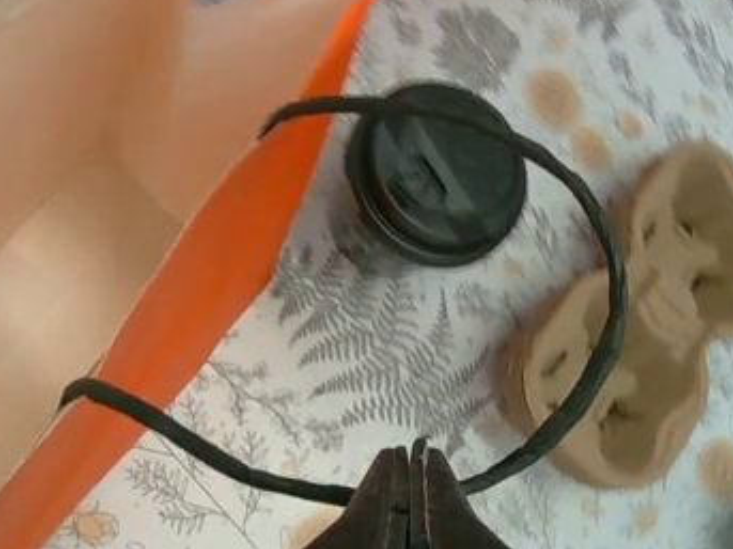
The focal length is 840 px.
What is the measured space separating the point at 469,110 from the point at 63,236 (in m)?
0.20

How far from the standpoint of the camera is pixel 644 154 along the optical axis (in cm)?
55.7

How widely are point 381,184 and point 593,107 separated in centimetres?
23.4

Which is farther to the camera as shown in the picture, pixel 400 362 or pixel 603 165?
pixel 603 165

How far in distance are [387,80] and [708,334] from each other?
0.24 metres

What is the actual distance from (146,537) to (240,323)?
0.387 feet

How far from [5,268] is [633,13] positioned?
1.419ft

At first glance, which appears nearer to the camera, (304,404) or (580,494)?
(304,404)

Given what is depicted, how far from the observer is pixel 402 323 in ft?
1.56

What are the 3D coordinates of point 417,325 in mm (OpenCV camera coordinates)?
(30, 30, 480)

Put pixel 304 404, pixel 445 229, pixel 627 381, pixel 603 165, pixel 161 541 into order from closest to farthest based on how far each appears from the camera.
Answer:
pixel 445 229 < pixel 161 541 < pixel 304 404 < pixel 627 381 < pixel 603 165

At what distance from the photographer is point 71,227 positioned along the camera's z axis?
0.40 m

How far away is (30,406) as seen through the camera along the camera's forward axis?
0.39m

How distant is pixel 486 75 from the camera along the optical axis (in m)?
0.53

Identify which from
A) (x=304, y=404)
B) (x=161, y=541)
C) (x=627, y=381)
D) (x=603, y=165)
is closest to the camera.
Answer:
(x=161, y=541)

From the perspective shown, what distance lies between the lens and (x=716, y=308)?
48.8cm

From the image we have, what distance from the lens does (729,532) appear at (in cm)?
51.1

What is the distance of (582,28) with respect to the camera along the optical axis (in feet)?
1.85

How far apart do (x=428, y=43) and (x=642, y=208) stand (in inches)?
6.50

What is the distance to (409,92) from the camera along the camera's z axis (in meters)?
0.40

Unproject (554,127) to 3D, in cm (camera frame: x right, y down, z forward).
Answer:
(12.0, -9.3, 53.9)

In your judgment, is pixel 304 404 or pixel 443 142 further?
pixel 304 404

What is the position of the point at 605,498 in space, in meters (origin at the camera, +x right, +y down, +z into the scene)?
(0.145, 0.136, 0.491)
